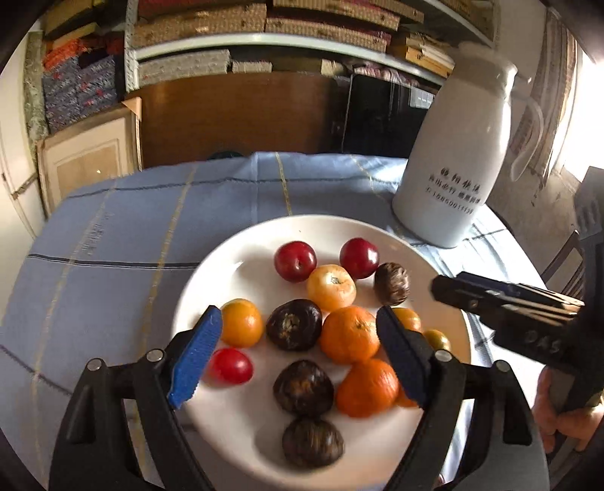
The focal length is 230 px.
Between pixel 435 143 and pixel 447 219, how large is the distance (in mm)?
103

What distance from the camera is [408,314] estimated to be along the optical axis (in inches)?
6.67

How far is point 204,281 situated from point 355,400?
0.147 m

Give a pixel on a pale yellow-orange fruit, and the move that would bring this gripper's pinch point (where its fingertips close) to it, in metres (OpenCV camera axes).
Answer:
(331, 286), offset (0.027, -0.004, 0.054)

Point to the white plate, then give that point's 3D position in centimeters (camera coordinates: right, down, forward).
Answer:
(234, 257), at (-6.0, 0.8, 21.1)

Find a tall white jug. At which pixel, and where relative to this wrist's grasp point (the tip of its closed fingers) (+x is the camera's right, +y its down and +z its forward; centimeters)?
(460,150), offset (19.7, -15.4, 8.3)

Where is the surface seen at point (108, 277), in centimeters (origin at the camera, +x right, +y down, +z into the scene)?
(-21.7, 3.3, 19.8)

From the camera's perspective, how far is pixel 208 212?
0.954 feet

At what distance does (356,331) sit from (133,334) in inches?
7.67

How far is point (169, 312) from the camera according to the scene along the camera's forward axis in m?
0.188

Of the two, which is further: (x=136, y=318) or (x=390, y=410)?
(x=136, y=318)

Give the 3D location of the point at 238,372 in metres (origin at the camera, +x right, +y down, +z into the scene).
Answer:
(-0.040, 0.083, 0.136)

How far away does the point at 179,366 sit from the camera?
6.6 centimetres

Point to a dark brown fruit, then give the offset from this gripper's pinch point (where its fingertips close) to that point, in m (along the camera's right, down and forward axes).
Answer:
(295,324), offset (-0.002, 0.022, 0.037)

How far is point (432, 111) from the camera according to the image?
23.0 cm

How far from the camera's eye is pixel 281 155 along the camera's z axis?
0.430 metres

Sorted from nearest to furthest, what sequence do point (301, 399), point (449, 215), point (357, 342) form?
1. point (301, 399)
2. point (357, 342)
3. point (449, 215)

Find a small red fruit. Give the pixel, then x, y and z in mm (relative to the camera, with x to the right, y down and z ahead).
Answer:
(230, 365), at (-45, 78, 135)

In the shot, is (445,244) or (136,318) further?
(445,244)

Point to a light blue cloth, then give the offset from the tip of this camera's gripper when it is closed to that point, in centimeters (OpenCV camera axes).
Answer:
(125, 234), offset (-23.1, -5.3, 11.5)

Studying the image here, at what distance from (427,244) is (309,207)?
18.0 cm

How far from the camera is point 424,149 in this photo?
0.255 m

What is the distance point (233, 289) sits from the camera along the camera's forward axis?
20.2 centimetres
